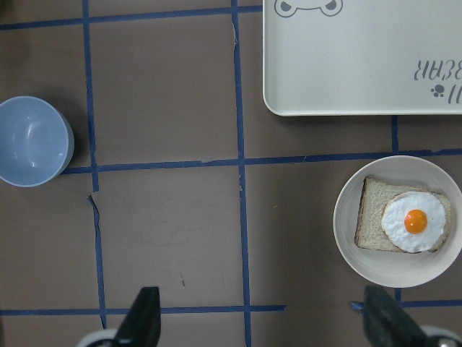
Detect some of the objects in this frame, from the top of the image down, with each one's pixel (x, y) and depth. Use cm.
- white tray: [321, 57]; 51.9 cm
- light blue bowl: [37, 143]; 54.3 cm
- fried egg: [413, 222]; 49.1 cm
- bread slice: [369, 234]; 50.8 cm
- white plate: [392, 270]; 51.9 cm

